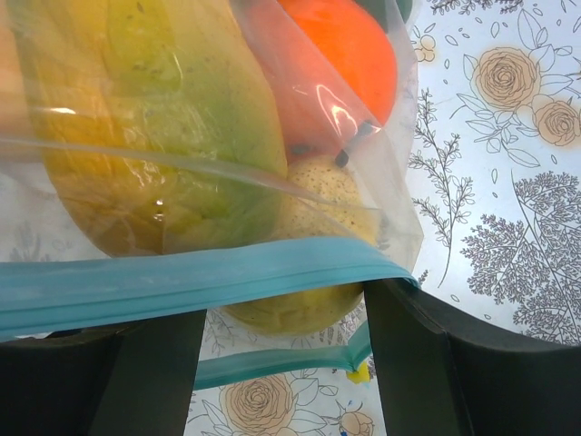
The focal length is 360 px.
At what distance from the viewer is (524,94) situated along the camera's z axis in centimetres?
21.1

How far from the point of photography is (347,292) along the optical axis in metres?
0.134

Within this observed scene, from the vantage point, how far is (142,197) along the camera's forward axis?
0.113 m

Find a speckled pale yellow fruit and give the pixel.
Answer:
(313,204)

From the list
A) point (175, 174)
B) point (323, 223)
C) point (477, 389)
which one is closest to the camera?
point (477, 389)

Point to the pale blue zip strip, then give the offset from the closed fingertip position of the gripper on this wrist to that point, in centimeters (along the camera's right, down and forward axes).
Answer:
(182, 282), offset (-2.7, -0.3, -5.7)

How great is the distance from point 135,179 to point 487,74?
20.8 cm

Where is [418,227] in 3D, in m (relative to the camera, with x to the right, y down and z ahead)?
(0.073, 0.003, 0.205)

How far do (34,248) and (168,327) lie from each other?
160 millimetres

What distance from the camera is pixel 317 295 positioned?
127 millimetres

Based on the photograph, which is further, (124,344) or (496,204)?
(496,204)

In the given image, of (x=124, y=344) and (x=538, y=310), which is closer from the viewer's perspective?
(x=124, y=344)

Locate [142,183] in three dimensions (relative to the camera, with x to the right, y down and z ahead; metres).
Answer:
(-0.047, -0.012, 0.113)

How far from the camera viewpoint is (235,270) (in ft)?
0.320

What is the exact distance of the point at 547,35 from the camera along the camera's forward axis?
21.3 centimetres

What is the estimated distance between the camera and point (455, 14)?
214mm

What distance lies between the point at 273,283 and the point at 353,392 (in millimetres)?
134

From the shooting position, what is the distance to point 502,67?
0.695 ft

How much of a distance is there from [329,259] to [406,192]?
11.5 cm
